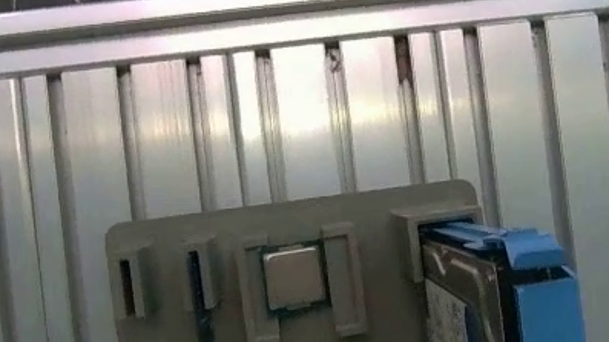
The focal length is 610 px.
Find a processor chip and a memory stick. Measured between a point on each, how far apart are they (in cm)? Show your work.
Processor chip: at (293, 278), depth ≈ 32.7 cm
Memory stick: at (206, 341), depth ≈ 31.9 cm
Difference in the image plane ≈ 5.6 cm
Depth difference = 32.7 − 31.9 = 0.8 cm
Straight-line distance = √(difference in the image plane² + depth difference²) = √(5.6² + 0.8²) = 5.7 cm
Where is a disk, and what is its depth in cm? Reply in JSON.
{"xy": [462, 341], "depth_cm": 24.1}
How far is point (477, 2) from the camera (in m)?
0.351
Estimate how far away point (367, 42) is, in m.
0.350
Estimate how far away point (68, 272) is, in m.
0.344
